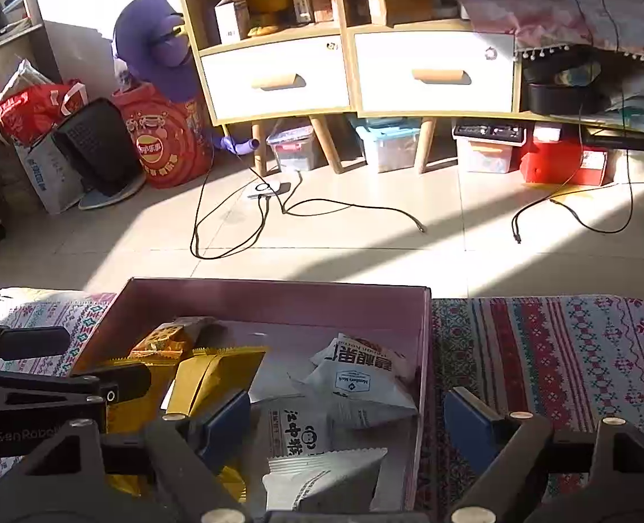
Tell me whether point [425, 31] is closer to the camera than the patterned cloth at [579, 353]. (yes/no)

No

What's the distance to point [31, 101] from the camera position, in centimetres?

115.0 cm

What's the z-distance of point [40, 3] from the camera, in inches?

44.8 in

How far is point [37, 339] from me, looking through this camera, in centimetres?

20.6 cm

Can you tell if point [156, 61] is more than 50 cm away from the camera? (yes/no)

Yes

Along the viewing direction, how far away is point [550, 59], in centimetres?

78.7 cm

